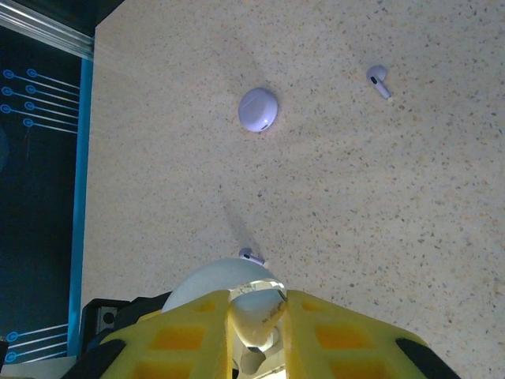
Is the small whitish earbud located at x=375, y=75 located at the right of the gripper, in this picture? Answer in JSON.
=> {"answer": true}
Would the jaws have to travel up or down in the wrist-cam image to be aimed directly at the small whitish earbud located at x=375, y=75? Answer in JSON.
=> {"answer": "up"}
Suppose you drive the end effector forward by 10 cm. Would you still come up short of the small whitish earbud located at x=375, y=75? Answer in JSON.
=> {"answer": true}
